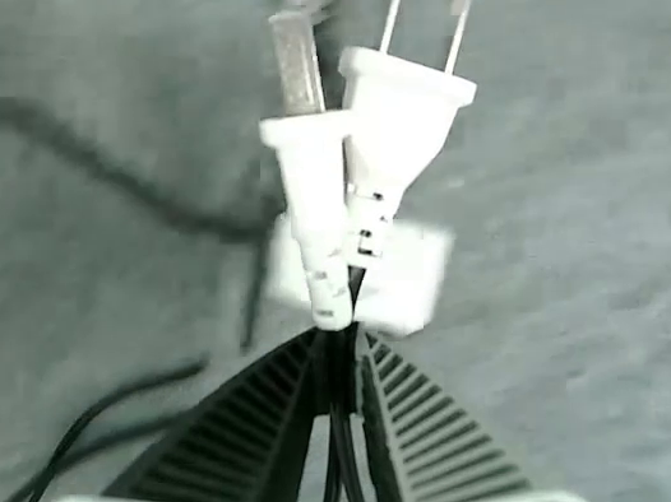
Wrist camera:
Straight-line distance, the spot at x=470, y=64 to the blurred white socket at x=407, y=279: 69mm.
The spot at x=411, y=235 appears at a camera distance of 165mm.
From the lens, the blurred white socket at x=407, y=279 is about 168mm away.
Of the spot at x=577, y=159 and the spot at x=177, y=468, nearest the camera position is the spot at x=177, y=468.
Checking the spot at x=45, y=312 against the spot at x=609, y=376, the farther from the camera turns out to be the spot at x=45, y=312.
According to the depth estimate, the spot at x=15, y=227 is 220mm from the camera.
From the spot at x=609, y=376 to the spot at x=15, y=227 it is 215mm.
